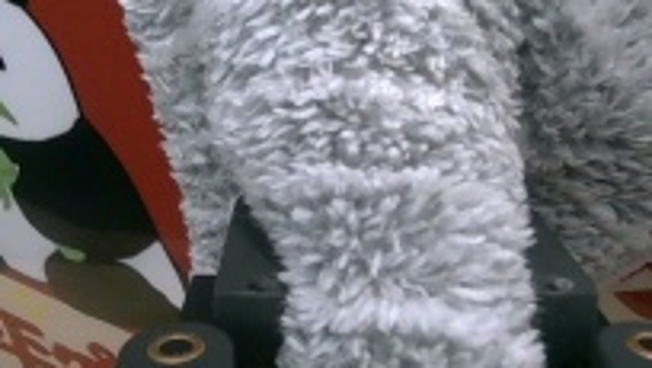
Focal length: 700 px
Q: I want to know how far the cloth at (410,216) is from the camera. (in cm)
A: 7.6
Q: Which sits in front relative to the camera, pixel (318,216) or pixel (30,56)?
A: pixel (318,216)
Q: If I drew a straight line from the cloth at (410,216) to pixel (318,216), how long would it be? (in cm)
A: 1.0
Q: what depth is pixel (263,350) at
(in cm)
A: 7.7
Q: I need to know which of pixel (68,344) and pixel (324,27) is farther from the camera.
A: pixel (68,344)
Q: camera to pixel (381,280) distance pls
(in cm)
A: 7.4
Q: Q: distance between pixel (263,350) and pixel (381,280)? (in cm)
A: 1.6
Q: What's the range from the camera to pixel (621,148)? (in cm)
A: 9.4
